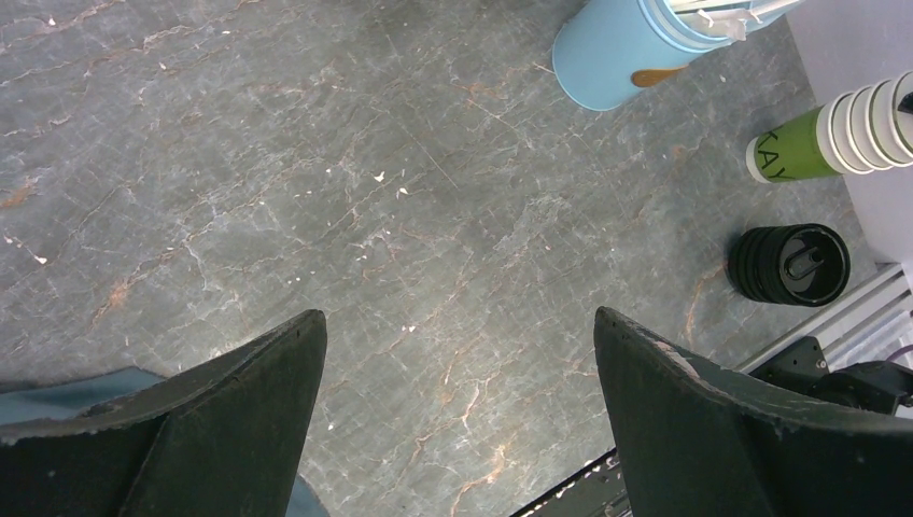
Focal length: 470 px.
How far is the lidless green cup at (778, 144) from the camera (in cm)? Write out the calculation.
Actual size ≈ 10.2 cm
Edges: (747, 149), (834, 136)
Size in the image = √((834 - 747)² + (149 - 136)²) = 88 px
Depth = focal length · actual size / size in the image = 470 · 10.2 / 88 = 54.5 cm
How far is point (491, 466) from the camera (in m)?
0.450
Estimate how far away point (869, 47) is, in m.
0.592
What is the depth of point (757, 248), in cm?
51.8
